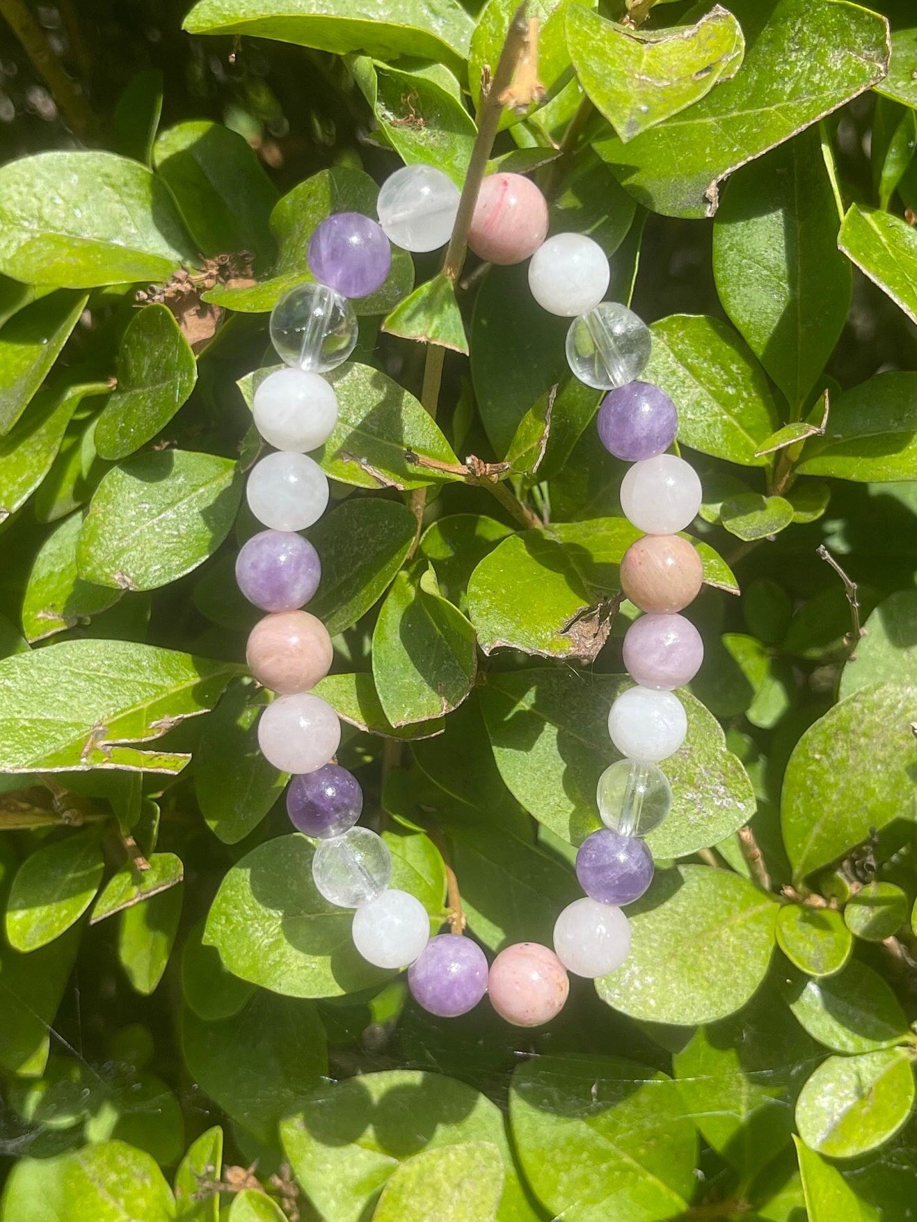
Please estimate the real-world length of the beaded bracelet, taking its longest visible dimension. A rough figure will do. approximately 9 centimeters
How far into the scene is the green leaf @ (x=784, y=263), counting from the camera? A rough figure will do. approximately 16 centimeters
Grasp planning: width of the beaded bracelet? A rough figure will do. approximately 4 centimeters
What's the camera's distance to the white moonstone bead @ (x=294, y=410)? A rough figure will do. approximately 15 centimeters
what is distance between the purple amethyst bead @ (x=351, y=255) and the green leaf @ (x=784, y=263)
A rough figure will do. approximately 5 centimeters
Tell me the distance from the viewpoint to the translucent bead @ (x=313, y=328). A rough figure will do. approximately 15 centimeters
